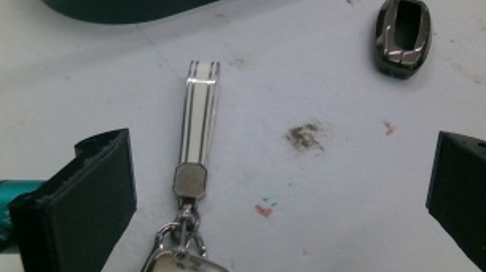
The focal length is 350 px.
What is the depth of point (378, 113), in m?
0.222
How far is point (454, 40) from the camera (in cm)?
27.6
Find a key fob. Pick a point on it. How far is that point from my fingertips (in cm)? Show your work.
Where the fingertips would meet: pixel (276, 151), depth ~ 11.4 cm
Key fob: pixel (402, 23), depth ~ 25.8 cm
Forward = object depth - fingertip depth = 25.8 - 11.4 = 14.4 cm
Right of the fingertips ~ 10.6 cm
Down from the fingertips ~ -8.7 cm
Total distance = sqrt(forward**2 + right**2 + down**2) = sqrt(14.4**2 + 10.6**2 + (-8.7)**2) = 19.9 cm
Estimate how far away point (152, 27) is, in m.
0.258
